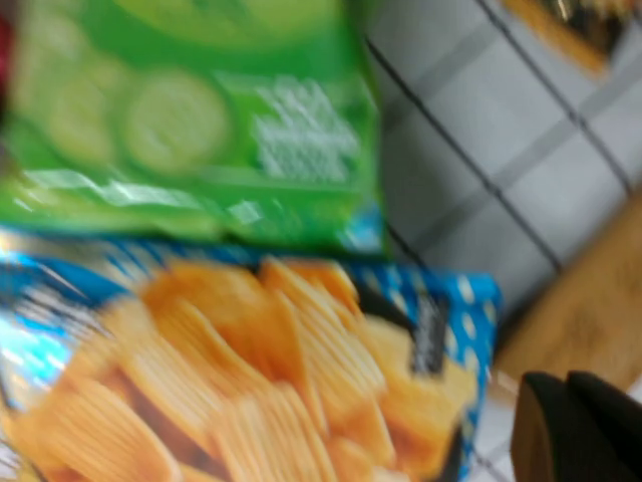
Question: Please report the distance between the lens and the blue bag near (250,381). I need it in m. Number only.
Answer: 0.192

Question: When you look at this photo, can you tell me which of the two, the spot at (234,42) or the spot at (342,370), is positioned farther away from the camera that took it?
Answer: spot at (342,370)

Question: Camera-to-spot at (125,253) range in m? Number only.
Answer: 0.182

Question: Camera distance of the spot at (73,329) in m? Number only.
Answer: 0.184

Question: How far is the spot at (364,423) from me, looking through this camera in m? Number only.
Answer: 0.202

